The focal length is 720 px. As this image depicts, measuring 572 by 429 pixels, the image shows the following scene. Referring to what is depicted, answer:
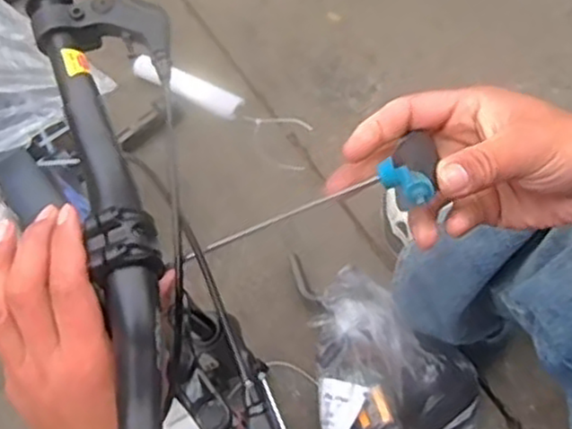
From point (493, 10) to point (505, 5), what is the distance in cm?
2.4

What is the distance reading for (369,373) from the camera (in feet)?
2.842

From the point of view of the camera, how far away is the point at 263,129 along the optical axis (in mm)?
1161

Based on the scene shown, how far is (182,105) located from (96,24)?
0.668 m

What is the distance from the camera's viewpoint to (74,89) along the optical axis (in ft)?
1.547

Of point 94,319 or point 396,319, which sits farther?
point 396,319

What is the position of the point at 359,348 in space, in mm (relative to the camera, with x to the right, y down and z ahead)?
(94, 170, 896)

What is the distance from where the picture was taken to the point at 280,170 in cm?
114.1

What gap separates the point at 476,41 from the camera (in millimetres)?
1205

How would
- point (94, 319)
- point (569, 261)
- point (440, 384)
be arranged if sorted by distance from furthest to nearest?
point (440, 384), point (569, 261), point (94, 319)

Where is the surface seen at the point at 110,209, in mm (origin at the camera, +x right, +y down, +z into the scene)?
(-104, -2, 432)

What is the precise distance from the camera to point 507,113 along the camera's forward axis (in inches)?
16.28

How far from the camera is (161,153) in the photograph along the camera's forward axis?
113.6 centimetres

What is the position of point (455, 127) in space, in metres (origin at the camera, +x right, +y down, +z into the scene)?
(0.102, -0.052, 0.430)

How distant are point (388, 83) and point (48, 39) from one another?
754 millimetres

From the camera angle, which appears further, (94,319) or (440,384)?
(440,384)

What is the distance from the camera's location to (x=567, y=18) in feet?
4.004

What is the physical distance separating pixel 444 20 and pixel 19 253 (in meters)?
0.990

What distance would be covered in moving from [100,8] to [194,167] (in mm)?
660

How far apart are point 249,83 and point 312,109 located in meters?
0.118

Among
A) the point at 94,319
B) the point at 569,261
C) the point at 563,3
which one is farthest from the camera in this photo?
the point at 563,3

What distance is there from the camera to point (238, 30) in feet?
4.111

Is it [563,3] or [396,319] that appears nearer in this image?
[396,319]
